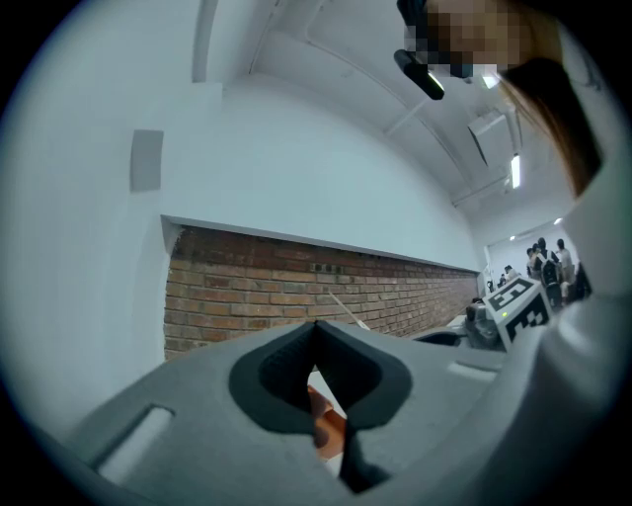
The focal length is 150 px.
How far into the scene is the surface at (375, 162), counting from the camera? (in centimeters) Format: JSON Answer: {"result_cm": 120.1}
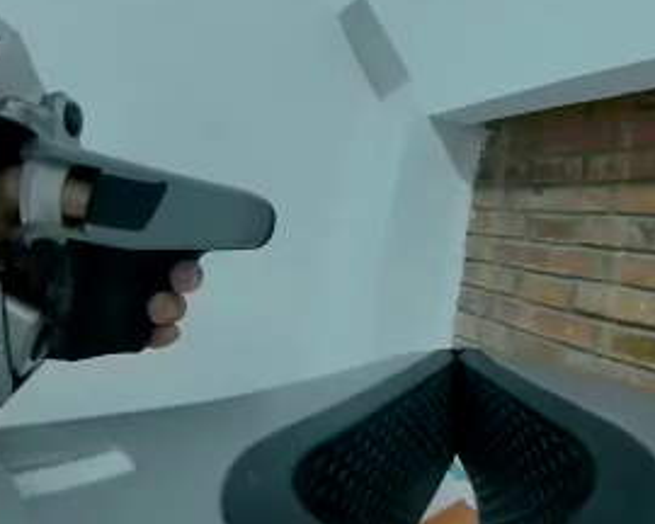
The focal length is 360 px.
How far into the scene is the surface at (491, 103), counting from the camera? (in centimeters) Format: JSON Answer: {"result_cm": 56.8}
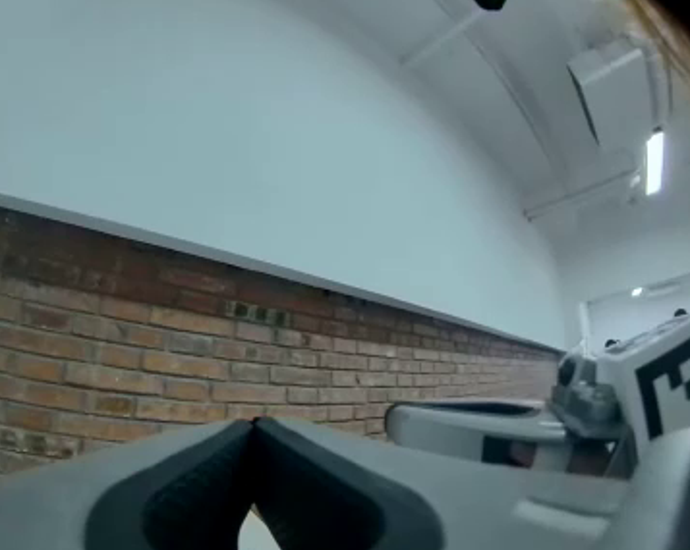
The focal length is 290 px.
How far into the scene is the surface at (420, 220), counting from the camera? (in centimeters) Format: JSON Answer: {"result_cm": 137.0}
